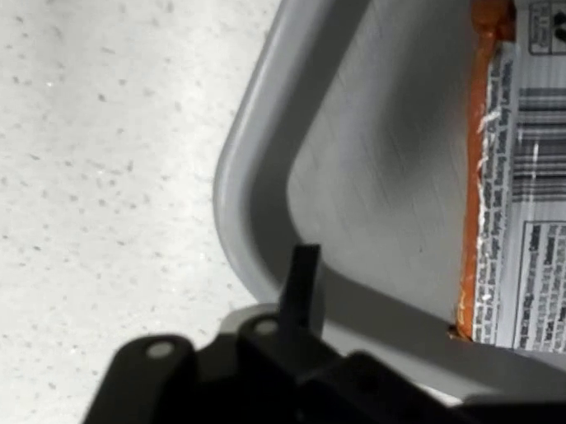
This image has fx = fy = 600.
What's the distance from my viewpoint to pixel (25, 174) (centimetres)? 22.3 cm
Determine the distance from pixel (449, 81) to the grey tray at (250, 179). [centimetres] 6.5 cm
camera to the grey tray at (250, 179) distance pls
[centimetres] 18.3 cm
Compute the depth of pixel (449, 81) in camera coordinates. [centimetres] 16.7 cm
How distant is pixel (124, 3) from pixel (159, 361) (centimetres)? 11.4 cm
